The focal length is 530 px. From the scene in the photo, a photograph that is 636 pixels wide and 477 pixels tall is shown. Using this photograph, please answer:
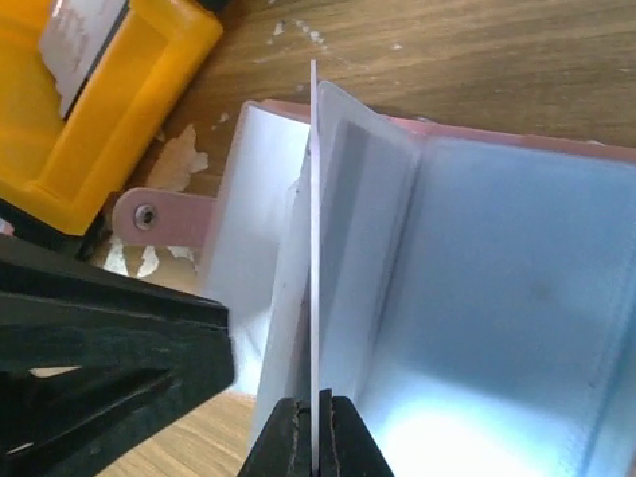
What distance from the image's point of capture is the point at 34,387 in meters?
0.14

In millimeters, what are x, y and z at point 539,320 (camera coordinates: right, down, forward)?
(57, 21, 134)

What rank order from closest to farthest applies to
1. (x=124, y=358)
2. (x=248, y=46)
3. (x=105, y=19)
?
(x=124, y=358) < (x=248, y=46) < (x=105, y=19)

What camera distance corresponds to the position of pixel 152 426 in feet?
0.42

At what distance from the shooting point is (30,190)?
0.23 meters

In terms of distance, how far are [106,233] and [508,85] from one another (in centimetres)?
21.5

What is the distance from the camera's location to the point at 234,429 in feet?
0.68

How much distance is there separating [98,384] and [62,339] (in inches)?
1.31

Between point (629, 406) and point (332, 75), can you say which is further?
point (332, 75)

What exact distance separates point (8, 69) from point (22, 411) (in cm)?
21.7

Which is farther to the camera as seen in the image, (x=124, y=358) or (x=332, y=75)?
(x=332, y=75)

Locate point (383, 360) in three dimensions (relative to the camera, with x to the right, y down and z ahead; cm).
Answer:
(2.0, 3.7, 16.1)

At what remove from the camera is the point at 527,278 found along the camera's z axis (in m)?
0.14

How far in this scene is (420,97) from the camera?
165 millimetres

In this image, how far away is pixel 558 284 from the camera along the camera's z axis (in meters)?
0.13

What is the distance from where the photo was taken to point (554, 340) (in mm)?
131

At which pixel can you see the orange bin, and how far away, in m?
[82, 15], 0.271 m

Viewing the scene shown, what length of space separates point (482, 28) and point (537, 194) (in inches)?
2.08
